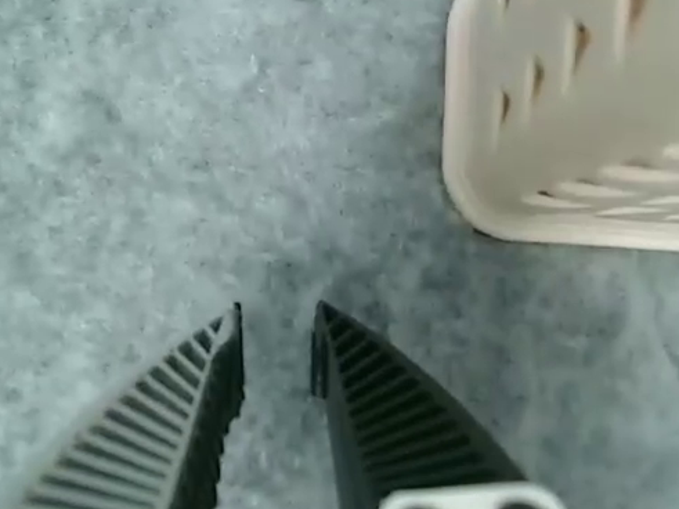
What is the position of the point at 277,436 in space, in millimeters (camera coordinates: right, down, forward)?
(-14, 41, 142)

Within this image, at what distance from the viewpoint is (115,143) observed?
0.142 m

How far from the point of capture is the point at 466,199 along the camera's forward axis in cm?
14.2

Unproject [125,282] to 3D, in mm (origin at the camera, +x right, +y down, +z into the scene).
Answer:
(-49, 6, 141)

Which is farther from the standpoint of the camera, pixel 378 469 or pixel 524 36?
pixel 524 36

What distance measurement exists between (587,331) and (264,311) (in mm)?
74

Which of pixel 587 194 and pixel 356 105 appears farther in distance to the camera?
pixel 356 105

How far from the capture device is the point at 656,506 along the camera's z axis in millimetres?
147

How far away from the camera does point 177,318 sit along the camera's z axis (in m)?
0.141

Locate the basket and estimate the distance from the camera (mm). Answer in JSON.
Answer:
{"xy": [589, 104], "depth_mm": 87}

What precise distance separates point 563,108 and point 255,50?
7.8cm

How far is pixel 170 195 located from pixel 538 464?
4.08 inches

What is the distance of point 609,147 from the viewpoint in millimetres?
87

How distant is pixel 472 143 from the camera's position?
137mm

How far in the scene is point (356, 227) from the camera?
14.4 centimetres

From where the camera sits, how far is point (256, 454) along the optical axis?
0.142 m

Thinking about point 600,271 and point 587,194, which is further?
point 600,271

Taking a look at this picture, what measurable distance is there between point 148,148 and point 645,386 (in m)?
0.126
